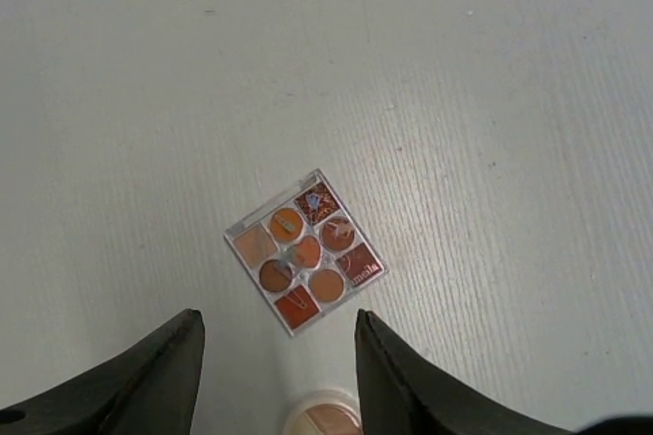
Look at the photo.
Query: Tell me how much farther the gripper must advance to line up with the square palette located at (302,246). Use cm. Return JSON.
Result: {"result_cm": 12}
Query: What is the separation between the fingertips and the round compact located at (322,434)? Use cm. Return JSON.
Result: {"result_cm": 15}
